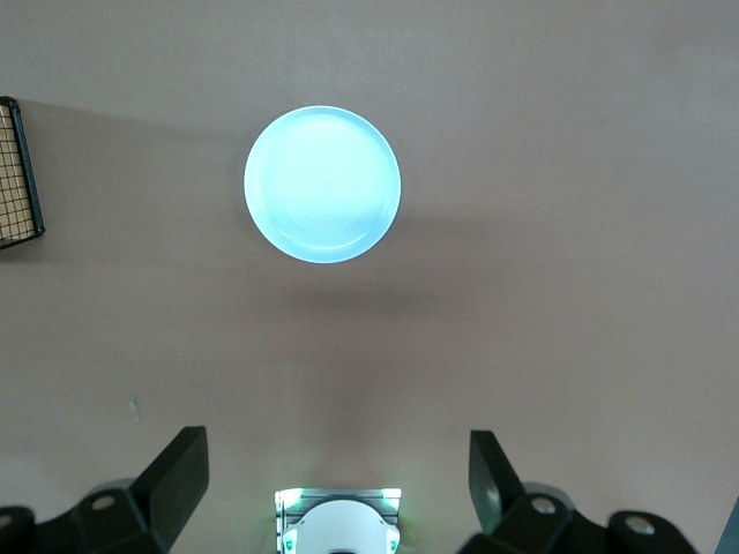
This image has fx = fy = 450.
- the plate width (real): 7.4 inches.
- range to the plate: 21.3 inches.
